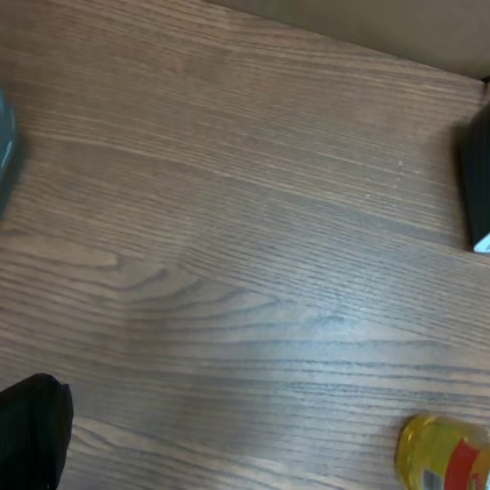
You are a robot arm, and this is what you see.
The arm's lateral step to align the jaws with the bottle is eleven centimetres to the right.
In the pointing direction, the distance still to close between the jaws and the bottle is twelve centimetres.
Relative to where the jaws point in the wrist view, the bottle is seventeen centimetres down.
